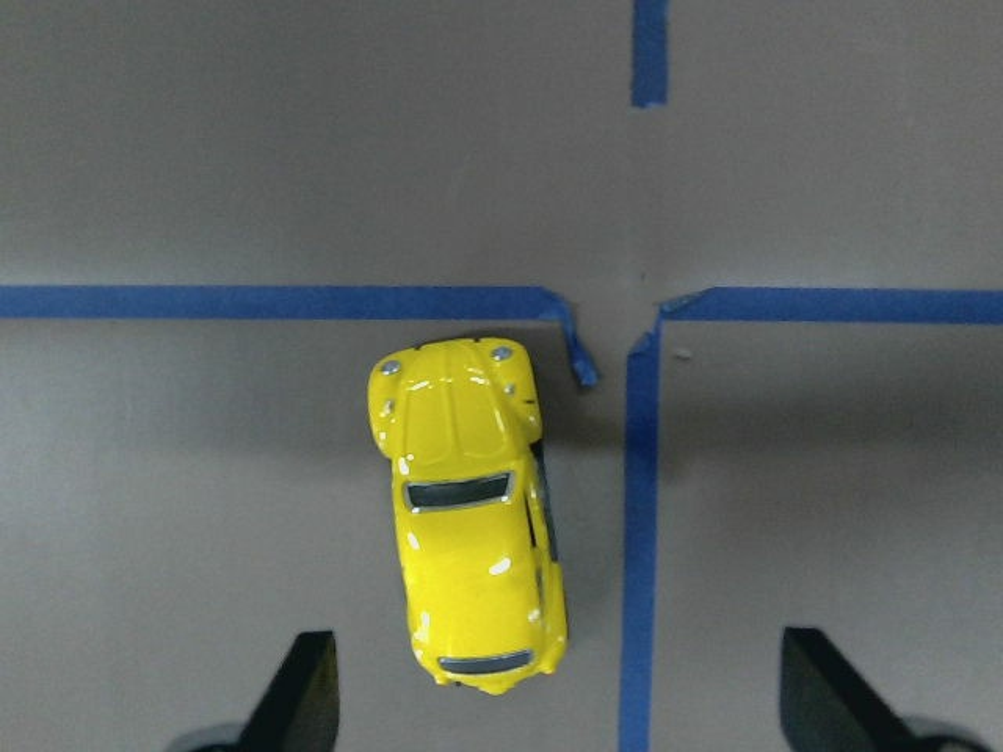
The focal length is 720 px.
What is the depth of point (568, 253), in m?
0.214
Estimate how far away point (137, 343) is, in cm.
22.2
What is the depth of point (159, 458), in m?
0.228
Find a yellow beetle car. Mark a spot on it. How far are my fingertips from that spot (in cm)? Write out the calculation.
Where the fingertips would meet: pixel (561, 639), depth ≈ 16.0 cm
Yellow beetle car: pixel (455, 411), depth ≈ 19.9 cm
Forward = object depth − fingertip depth = 19.9 − 16.0 = 3.9 cm
Right of the fingertips ≈ -2.6 cm
Down from the fingertips ≈ -4.9 cm
Distance = √(forward² + right² + down²) = √(3.9² + (-2.6)² + (-4.9)²) = 6.8 cm
